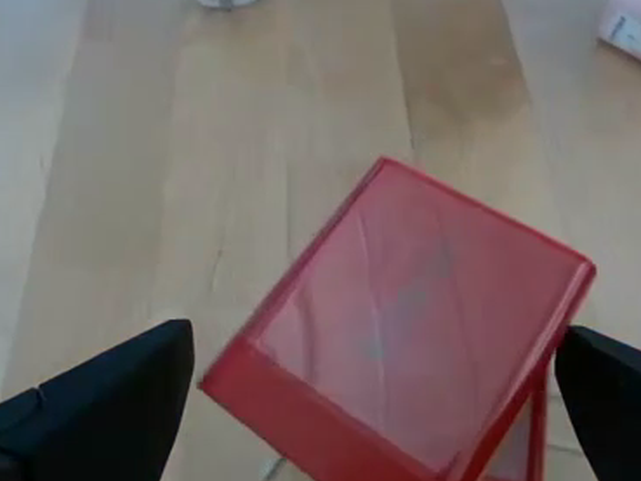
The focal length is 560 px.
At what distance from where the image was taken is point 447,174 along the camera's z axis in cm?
20.2

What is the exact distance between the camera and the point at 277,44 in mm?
242

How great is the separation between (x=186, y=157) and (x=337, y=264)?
0.135m

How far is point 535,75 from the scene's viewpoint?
220 mm

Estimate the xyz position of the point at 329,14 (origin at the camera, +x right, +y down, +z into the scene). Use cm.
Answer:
(0.4, -9.9, 24.8)

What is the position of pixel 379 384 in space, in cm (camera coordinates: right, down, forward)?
(0.9, 2.2, 8.7)

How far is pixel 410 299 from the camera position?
93mm

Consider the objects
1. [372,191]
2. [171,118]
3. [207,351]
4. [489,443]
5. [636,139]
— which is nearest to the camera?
[489,443]

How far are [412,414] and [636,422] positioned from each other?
1.30 inches

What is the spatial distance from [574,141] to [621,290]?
0.059 m

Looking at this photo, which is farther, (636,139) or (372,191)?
(636,139)

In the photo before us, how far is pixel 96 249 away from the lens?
0.200 meters

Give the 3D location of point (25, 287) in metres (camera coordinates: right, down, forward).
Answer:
(-0.103, 0.016, 0.195)

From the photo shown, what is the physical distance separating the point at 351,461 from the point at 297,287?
0.030 m

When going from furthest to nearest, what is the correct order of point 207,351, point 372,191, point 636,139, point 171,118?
point 171,118
point 636,139
point 207,351
point 372,191

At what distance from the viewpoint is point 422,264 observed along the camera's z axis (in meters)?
0.097

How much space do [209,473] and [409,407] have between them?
97 mm

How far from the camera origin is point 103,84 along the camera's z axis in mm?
240

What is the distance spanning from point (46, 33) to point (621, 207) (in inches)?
9.98

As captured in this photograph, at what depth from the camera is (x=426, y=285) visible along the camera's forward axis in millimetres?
94

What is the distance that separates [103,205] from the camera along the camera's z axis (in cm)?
20.9

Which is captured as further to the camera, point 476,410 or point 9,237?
point 9,237
